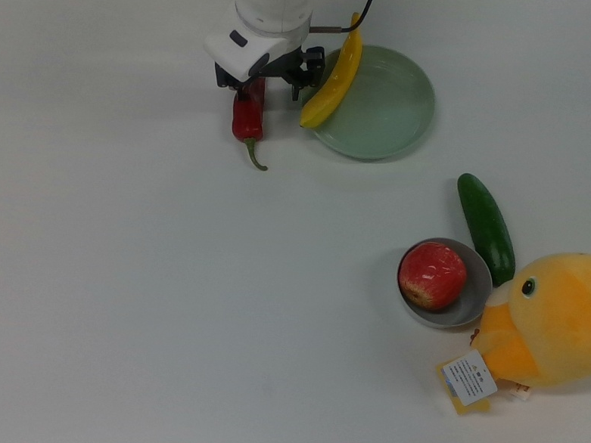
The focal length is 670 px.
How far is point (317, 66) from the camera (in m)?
0.868
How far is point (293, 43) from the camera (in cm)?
76.9
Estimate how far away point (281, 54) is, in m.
0.794
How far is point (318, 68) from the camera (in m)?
0.873
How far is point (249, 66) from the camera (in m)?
0.744
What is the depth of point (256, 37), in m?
0.742
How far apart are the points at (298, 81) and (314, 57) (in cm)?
4.4
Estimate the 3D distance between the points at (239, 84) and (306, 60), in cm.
9.8
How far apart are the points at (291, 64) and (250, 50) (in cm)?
9.7
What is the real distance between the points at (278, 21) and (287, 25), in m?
0.012
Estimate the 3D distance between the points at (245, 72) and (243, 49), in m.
0.025
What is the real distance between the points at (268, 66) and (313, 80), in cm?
10.4
